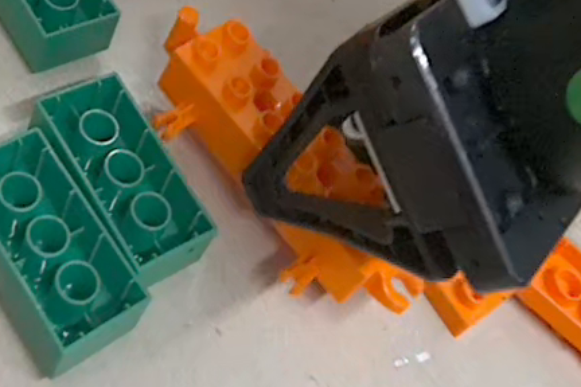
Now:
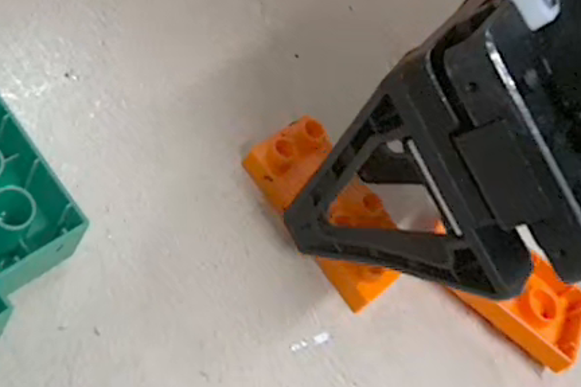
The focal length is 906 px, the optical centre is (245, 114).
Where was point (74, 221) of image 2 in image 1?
[204, 227]
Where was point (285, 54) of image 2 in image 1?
hidden
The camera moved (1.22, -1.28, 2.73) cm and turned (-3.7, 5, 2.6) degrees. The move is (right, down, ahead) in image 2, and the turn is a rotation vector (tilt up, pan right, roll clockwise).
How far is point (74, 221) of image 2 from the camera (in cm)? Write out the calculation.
Match in image 1: (204, 227)
Lens distortion: small, but non-square pixels can throw off triangulation
Depth by eye ~ 26.3 cm
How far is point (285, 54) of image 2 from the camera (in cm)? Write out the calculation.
Match in image 1: hidden, so can't triangulate
Depth by eye ~ 36.2 cm
